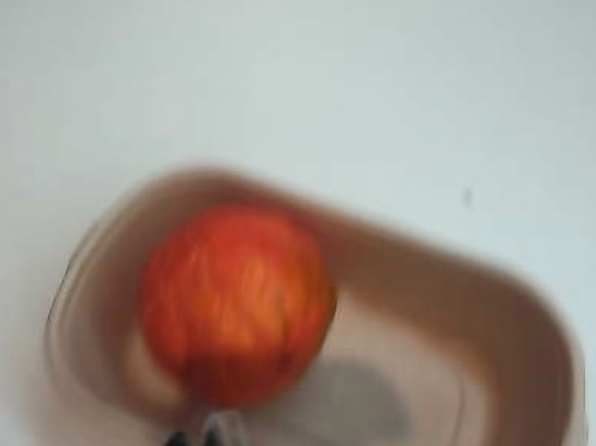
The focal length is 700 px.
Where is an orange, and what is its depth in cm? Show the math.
Pixel: (237, 302)
Endpoints: (155, 361), (317, 248)
Apparent size = sqrt((317 - 155)**2 + (361 - 248)**2) = 198 px
Actual size ~ 7.1 cm
Distance = focal length * actual size / apparent size = 700 * 7.1 / 198 = 25.1 cm
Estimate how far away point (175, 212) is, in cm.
30.4
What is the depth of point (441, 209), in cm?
33.4
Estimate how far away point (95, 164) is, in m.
0.365
